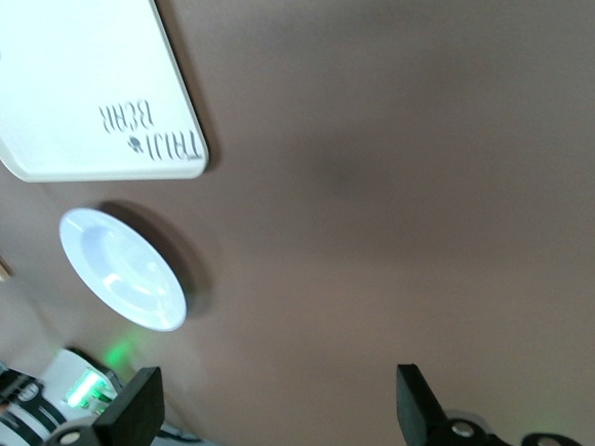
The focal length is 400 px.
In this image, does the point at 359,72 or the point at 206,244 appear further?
the point at 206,244

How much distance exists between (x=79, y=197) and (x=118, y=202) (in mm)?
80

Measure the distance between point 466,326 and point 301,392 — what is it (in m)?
0.312

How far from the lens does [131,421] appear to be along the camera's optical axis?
0.122 m

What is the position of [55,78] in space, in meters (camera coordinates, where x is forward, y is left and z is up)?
(0.451, 0.272, 0.163)

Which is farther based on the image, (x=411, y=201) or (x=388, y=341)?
(x=388, y=341)

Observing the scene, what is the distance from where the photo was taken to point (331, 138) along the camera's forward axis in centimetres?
34.6

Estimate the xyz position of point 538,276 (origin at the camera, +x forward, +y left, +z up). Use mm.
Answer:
(332, -206, -46)

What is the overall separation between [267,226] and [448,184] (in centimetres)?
20.0

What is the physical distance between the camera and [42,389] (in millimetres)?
885

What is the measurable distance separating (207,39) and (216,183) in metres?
0.148

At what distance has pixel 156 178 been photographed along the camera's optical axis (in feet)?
1.565

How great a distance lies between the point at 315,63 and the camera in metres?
0.315

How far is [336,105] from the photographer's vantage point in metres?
0.327

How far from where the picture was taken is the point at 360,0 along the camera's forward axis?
27.6cm

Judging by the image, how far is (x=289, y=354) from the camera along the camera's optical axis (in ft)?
1.847

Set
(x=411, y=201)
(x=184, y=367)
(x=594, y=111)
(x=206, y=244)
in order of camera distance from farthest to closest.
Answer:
(x=184, y=367) → (x=206, y=244) → (x=411, y=201) → (x=594, y=111)

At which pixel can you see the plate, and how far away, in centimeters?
[123, 270], 62.2 centimeters
